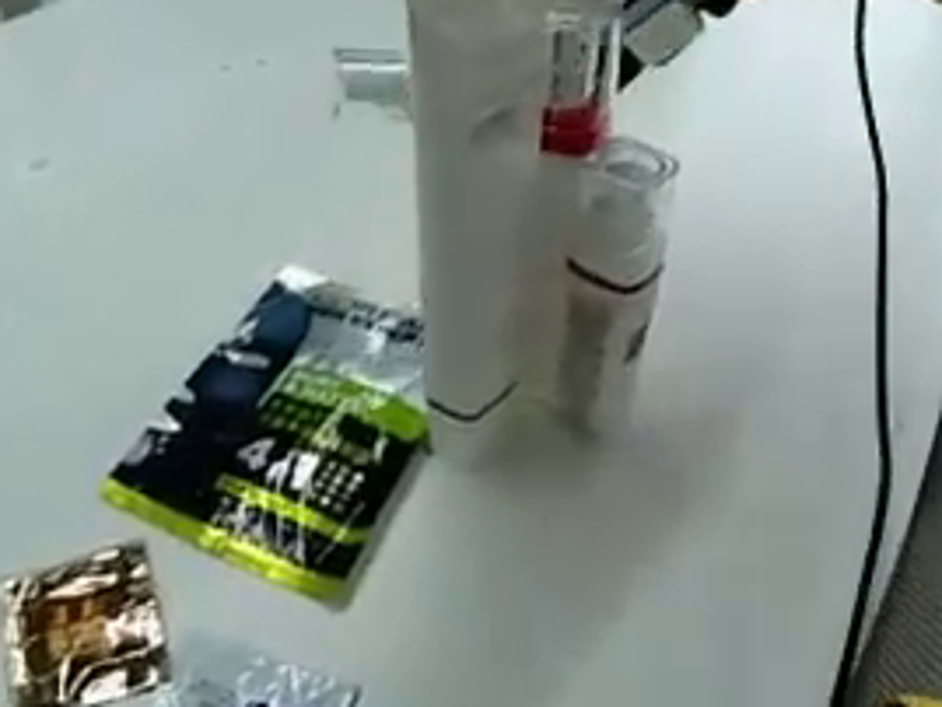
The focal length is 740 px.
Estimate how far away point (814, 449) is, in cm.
29.9
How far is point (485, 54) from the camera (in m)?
0.18
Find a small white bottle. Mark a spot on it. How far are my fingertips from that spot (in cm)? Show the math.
Where the fingertips would meet: pixel (429, 664), depth ≈ 12.4 cm
Small white bottle: pixel (618, 243), depth ≈ 23.8 cm
Ahead = object depth − fingertip depth = 23.8 − 12.4 = 11.4 cm
Right of the fingertips ≈ 6.0 cm
Down from the fingertips ≈ -9.5 cm
Straight-line distance = √(ahead² + right² + down²) = √(11.4² + 6.0² + (-9.5)²) = 16.0 cm
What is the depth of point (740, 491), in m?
0.28
